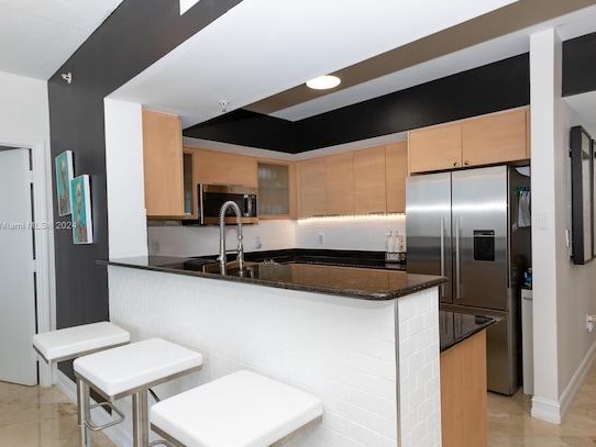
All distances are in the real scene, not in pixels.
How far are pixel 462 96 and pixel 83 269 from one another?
3.35m

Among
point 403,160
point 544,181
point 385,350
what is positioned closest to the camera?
point 385,350

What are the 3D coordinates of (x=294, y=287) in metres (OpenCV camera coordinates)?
(-0.01, 0.21, 1.30)

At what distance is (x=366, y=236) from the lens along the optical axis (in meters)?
4.64

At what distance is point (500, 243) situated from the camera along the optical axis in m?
3.02

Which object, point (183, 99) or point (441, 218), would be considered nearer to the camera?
point (183, 99)

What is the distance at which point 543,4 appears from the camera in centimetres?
234

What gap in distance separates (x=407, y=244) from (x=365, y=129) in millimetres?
1330

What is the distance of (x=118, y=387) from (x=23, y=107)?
9.41 feet

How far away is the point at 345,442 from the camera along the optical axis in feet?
4.29

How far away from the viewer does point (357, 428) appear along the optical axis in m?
1.27

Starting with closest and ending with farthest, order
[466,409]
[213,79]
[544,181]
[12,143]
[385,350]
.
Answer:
[385,350] → [466,409] → [213,79] → [544,181] → [12,143]

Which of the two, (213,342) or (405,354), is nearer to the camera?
(405,354)

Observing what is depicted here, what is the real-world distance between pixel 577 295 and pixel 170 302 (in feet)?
10.4

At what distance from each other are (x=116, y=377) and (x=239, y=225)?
1.05 metres

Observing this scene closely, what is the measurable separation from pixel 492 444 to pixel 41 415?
3137 millimetres

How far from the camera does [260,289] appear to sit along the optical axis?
5.22 ft

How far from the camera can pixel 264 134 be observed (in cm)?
451

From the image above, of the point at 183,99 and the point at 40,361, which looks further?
the point at 40,361

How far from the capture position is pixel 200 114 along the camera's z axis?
116 inches

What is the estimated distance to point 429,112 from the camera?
141 inches

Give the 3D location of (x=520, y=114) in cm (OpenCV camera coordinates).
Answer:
(167, -82, 300)

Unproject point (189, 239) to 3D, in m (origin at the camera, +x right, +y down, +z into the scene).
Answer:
(-1.16, 0.18, 4.14)
